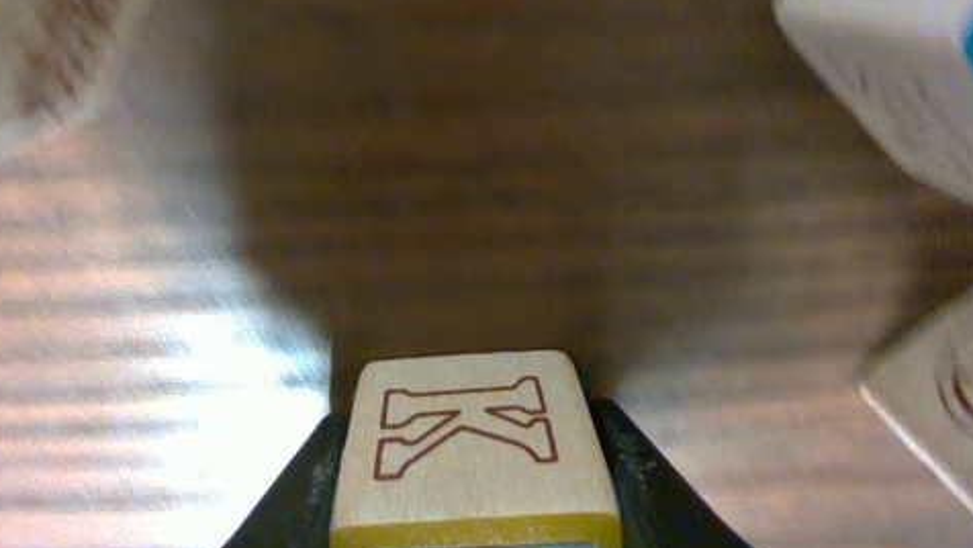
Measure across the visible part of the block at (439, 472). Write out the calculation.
Real span ≈ 3.0 cm
Edges: (342, 472), (606, 472)
Span in the image = 606 - 342 = 264 px
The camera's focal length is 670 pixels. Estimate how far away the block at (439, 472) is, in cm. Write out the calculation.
Distance = focal length · real span / span in the image = 670 · 3.0 / 264 = 7.6 cm
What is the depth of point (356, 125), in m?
0.08
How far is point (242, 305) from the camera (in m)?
0.09
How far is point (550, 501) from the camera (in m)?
0.07
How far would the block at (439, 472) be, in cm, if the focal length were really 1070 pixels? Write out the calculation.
Distance = focal length · real span / span in the image = 1070 · 3.0 / 264 = 12.2 cm
